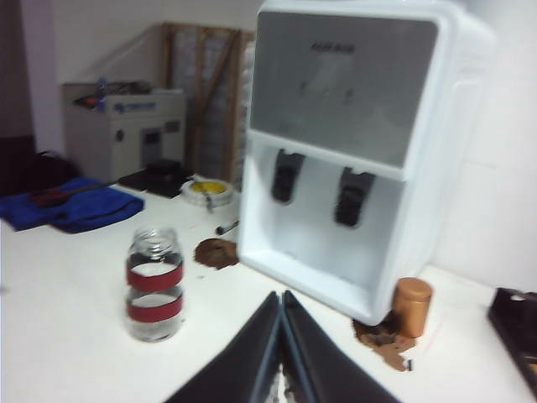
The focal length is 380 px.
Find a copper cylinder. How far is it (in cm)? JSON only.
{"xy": [413, 291], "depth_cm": 49.2}
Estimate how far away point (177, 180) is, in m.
0.894
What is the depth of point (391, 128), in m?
0.413
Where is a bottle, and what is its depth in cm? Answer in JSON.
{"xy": [155, 258], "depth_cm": 41.3}
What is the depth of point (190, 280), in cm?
56.8
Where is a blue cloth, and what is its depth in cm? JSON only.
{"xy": [94, 209], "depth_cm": 69.7}
